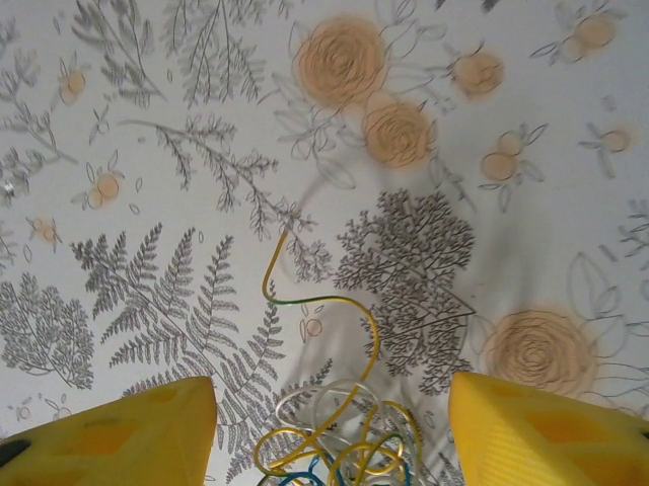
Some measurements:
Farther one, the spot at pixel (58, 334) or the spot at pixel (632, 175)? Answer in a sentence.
As for the spot at pixel (58, 334) and the spot at pixel (632, 175), the farther away is the spot at pixel (58, 334).
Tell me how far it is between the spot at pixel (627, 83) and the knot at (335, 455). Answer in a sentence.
The actual distance between the spot at pixel (627, 83) and the knot at (335, 455) is close to 0.188 m.
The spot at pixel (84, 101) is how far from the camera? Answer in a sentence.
The distance from the camera to the spot at pixel (84, 101) comes out to 0.201 m.
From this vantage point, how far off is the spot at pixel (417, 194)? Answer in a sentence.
Seen from the camera, the spot at pixel (417, 194) lies at a depth of 0.165 m.
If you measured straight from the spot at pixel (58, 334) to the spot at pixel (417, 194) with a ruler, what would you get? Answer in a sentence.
Measured in 3D, the distance from the spot at pixel (58, 334) to the spot at pixel (417, 194) is 0.195 m.
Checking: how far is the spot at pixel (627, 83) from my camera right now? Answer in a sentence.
The spot at pixel (627, 83) sits 0.148 m from the camera.
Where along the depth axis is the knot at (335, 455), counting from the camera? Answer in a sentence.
As far as I can tell, the knot at (335, 455) is 0.169 m from the camera.
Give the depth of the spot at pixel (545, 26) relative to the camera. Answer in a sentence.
From where the picture was taken, the spot at pixel (545, 26) is about 0.154 m away.
